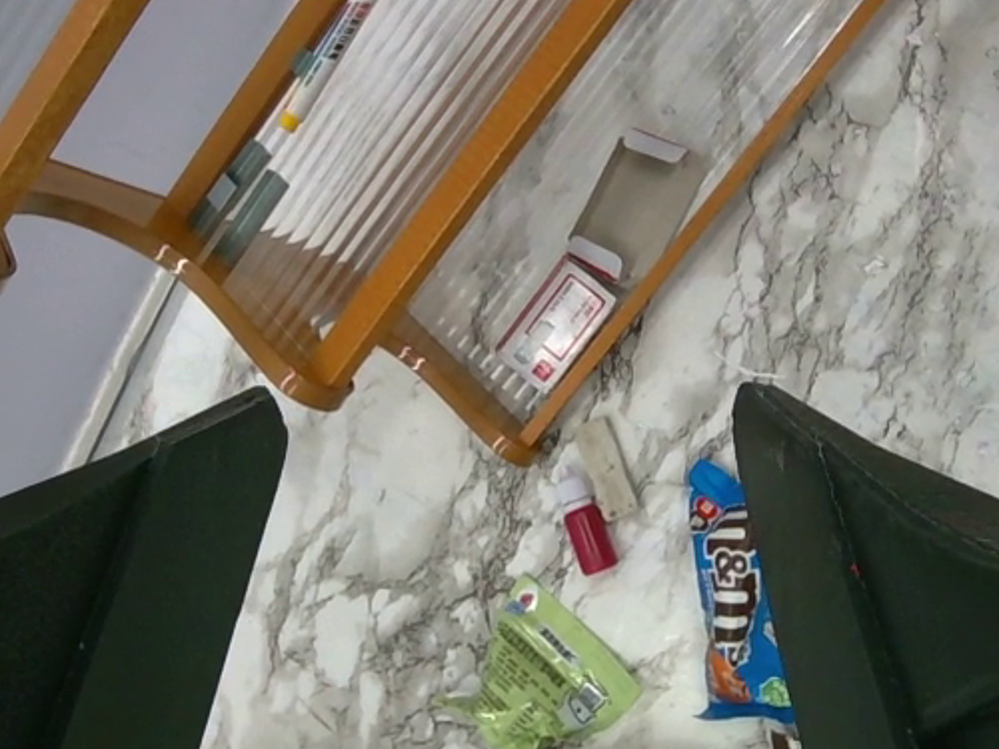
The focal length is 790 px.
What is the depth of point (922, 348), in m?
0.381
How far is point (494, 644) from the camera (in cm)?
43.3
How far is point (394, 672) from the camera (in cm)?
47.0
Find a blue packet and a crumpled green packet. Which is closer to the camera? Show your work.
Blue packet: pixel (728, 606), depth: about 36.1 cm
Crumpled green packet: pixel (542, 680), depth: about 41.6 cm
Compare the depths: 36.1 < 41.6
Answer: blue packet
